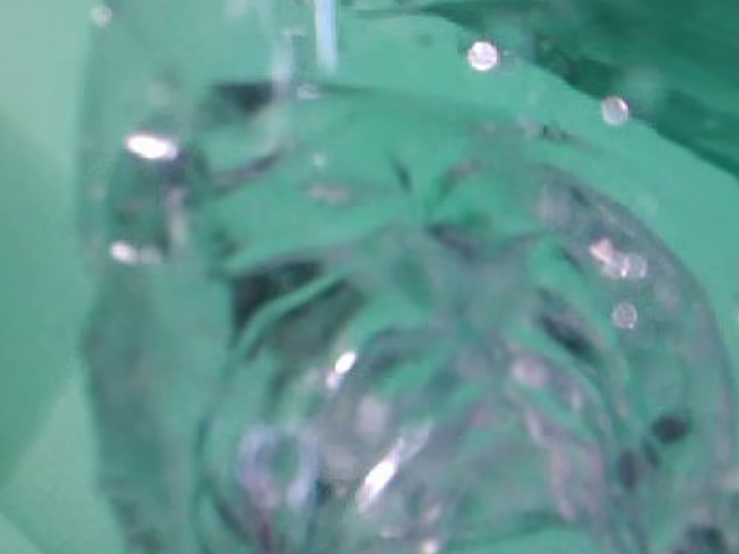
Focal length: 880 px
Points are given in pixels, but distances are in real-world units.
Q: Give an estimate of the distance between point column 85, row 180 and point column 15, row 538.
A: 152 mm
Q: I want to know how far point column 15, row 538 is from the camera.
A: 262 mm
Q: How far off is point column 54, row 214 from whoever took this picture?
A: 350 mm
